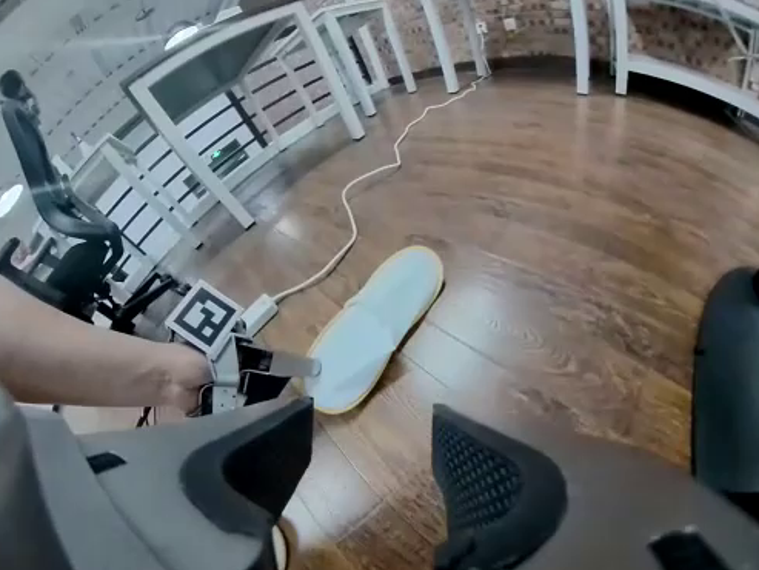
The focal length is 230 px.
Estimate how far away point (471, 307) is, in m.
0.356
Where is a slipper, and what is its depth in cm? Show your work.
Location: (368, 325)
Edges: (344, 307), (399, 346)
Span in pixels = sqrt((399 - 344)^2 + (346 - 307)^2) = 67 px
Actual span: about 10.6 cm
Depth = focal length * actual span / span in pixels = 230 * 10.6 / 67 = 36.4 cm
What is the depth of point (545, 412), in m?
0.235
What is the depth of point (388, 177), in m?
0.701
